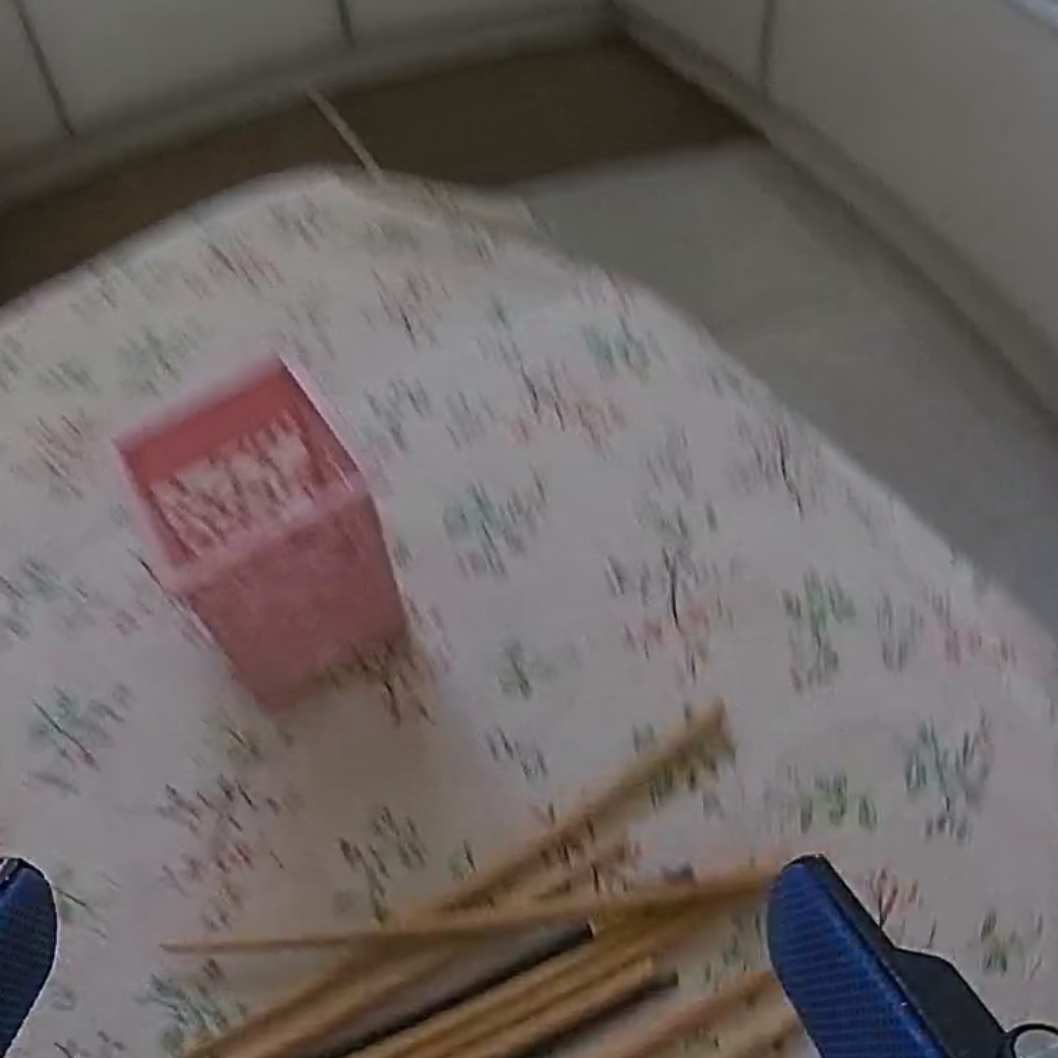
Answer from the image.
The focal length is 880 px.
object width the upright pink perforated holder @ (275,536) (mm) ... 66
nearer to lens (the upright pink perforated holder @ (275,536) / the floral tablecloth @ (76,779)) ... upright pink perforated holder
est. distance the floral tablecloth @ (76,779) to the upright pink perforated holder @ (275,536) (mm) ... 152
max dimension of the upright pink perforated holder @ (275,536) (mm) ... 112
